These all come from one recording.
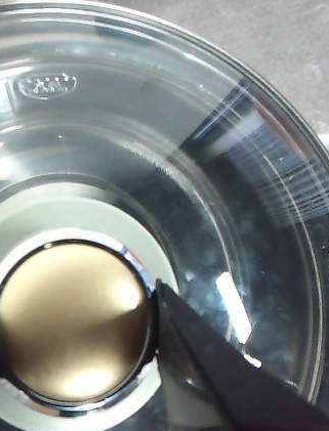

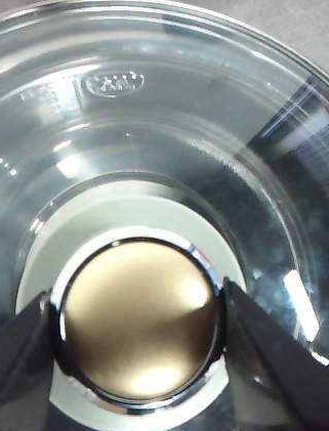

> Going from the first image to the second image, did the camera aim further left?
yes
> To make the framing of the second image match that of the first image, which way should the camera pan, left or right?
right
